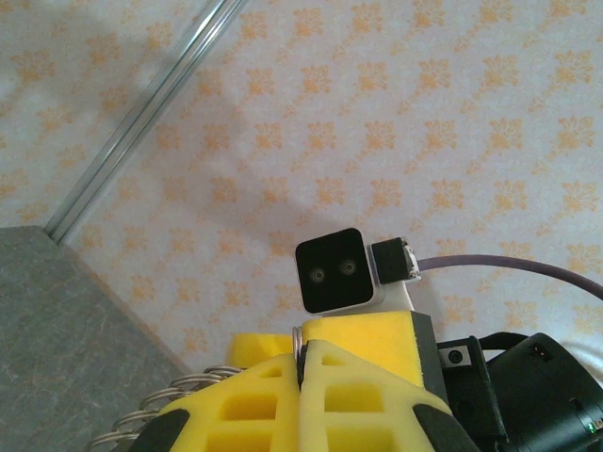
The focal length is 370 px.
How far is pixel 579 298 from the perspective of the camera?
56.3 centimetres

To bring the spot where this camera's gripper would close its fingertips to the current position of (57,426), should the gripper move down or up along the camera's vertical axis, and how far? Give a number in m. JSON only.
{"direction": "down", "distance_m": 0.200}

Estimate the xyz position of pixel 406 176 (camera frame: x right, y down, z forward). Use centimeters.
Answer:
(17.8, -8.2, 60.0)

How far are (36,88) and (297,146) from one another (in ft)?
1.241

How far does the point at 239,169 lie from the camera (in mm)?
654

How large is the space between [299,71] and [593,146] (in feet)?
1.520

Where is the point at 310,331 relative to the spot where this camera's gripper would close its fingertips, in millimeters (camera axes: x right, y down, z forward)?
(3, -5, 12)

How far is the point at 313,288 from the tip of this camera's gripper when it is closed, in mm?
116

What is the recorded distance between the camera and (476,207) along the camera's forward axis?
0.583 m

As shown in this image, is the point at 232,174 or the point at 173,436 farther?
the point at 232,174

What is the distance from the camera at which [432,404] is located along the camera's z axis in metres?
0.063

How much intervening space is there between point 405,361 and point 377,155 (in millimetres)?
533

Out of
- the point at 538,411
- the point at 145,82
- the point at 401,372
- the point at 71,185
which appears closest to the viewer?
the point at 401,372

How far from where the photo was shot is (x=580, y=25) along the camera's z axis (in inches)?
20.94

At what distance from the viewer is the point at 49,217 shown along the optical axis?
0.688m

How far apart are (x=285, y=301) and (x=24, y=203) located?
0.471 m

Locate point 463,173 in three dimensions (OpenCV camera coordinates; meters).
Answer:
(0.262, -0.084, 0.582)

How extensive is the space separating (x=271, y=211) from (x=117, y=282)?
340 mm

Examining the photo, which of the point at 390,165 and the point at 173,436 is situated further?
the point at 390,165

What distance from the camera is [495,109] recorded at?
0.565 metres

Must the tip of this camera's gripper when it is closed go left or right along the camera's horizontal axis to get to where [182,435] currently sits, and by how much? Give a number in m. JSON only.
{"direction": "left", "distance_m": 0.019}

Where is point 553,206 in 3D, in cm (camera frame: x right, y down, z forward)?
(39.1, -3.1, 56.0)

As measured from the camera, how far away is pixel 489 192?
0.577m

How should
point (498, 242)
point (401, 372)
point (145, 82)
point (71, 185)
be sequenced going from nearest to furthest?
point (401, 372) → point (498, 242) → point (145, 82) → point (71, 185)

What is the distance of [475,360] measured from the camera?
16.3 centimetres

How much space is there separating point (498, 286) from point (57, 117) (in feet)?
2.378

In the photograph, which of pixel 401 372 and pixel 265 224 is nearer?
pixel 401 372
